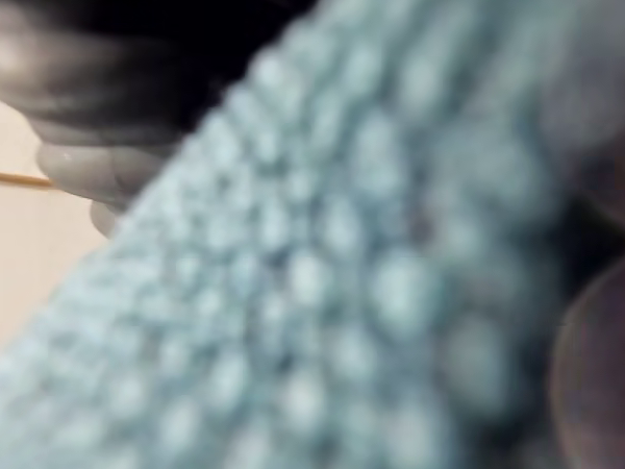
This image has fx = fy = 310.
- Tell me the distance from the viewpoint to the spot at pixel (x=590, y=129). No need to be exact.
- 48 millimeters
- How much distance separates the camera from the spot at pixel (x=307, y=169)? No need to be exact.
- 33 millimeters
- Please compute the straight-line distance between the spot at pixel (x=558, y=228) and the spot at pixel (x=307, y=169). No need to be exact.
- 22 millimeters
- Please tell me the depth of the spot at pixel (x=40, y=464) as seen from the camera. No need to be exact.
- 37 millimeters
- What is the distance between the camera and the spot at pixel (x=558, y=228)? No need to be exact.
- 26 millimeters
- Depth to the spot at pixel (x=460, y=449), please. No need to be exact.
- 26 millimeters
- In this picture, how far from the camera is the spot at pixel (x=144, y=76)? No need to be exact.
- 56 millimeters
